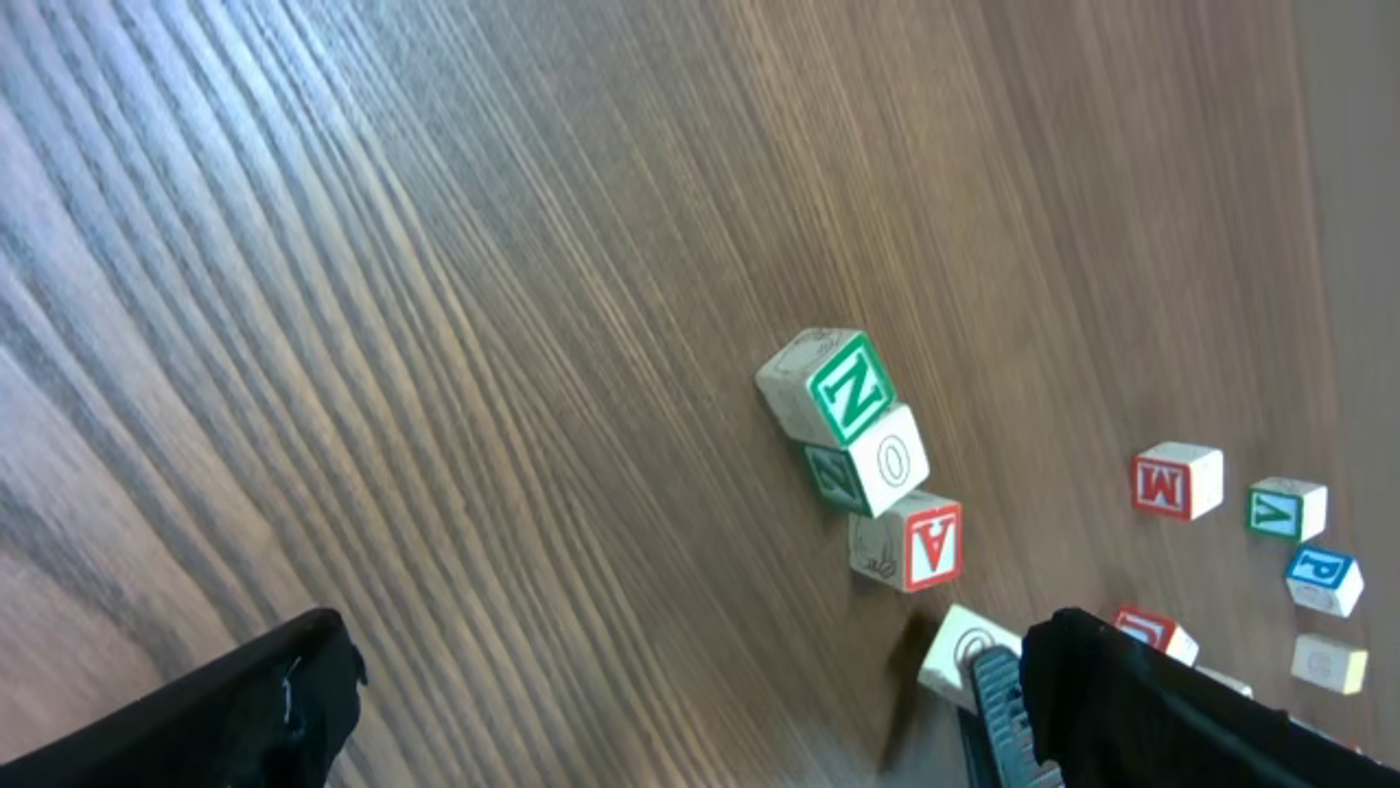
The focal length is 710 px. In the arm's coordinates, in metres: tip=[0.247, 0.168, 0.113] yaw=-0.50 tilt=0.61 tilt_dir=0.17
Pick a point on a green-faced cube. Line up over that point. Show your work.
Green-faced cube: pixel (823, 381)
Where the gripper would land: (486, 473)
Error right in the picture ≈ 0.101 m
Error up in the picture ≈ 0.026 m
Picture right, in the arm's axes = (cos(yaw), sin(yaw)) = (cos(-0.50), sin(-0.50)) = (0.878, -0.479)
Picture up, in the arm's axes = (-sin(yaw), cos(yaw)) = (0.479, 0.878)
Move = error right × picture right + error up × picture up = 0.101 × (0.878, -0.479) + 0.026 × (0.479, 0.878) = (0.101, -0.026) m
New position = tip + move = (0.247, 0.168) + (0.101, -0.026) = (0.348, 0.142) m
Distance to move = √(0.101² + (-0.026)²) = 0.104 m
Lined up before moving (within 0.02 m)? 0.104 ≥ 0.02, so no
